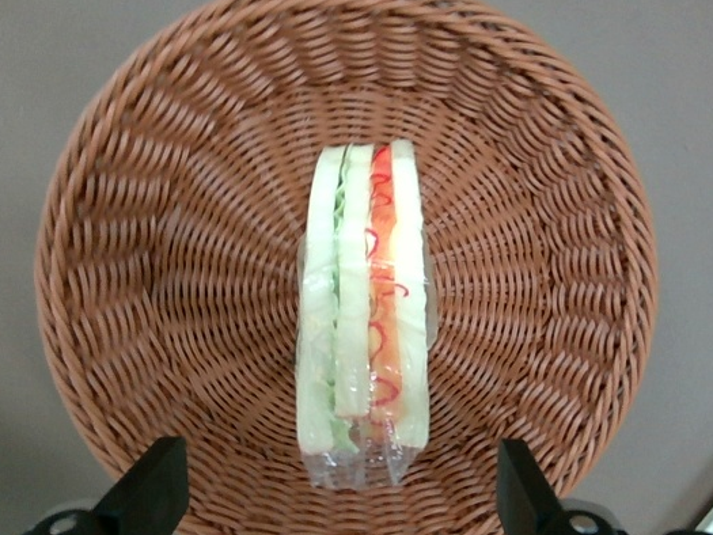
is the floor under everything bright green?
No, it's grey.
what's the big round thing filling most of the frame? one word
Basket
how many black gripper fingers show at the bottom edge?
There are two black gripper fingers.
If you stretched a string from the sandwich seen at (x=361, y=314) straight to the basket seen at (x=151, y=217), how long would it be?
It's about 147 mm.
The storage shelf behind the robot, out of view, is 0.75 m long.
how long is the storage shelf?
The storage shelf is 0.75 m long.
